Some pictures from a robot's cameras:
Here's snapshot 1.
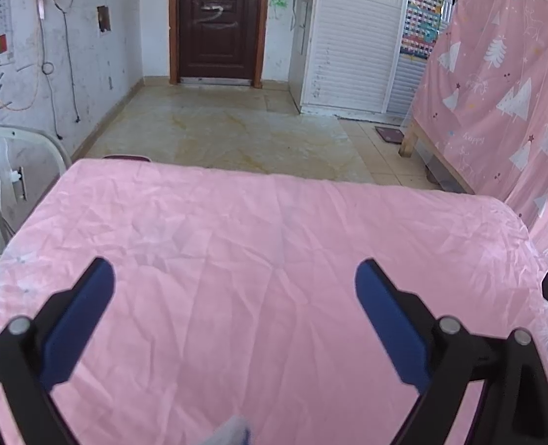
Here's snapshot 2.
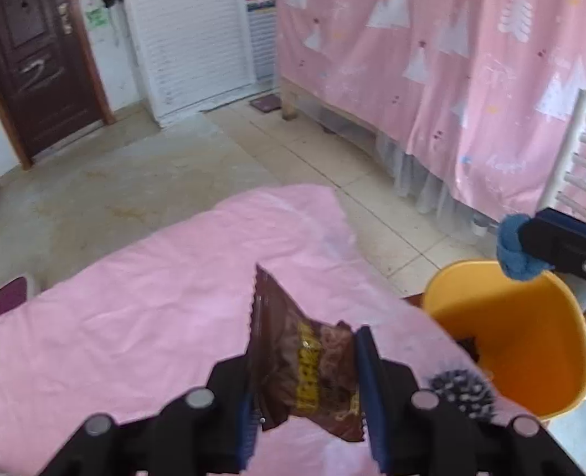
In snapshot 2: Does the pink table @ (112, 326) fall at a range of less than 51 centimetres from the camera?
yes
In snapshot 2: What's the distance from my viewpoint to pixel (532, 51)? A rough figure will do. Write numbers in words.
seventy-six centimetres
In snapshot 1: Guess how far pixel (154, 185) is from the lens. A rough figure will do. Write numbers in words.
twenty-eight centimetres
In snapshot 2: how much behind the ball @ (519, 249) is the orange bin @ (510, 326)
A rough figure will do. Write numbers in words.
twenty-nine centimetres
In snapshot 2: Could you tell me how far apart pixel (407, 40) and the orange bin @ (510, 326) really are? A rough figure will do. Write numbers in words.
one hundred twelve centimetres
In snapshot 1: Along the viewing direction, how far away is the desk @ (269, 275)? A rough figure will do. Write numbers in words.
twenty-three centimetres
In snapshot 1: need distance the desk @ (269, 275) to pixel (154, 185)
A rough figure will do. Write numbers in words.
fifteen centimetres
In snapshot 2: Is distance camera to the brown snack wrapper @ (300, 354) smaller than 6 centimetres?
no
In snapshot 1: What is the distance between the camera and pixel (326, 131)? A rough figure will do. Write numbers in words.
two hundred fifteen centimetres
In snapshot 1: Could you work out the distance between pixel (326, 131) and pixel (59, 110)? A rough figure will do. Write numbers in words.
one hundred seventy-eight centimetres
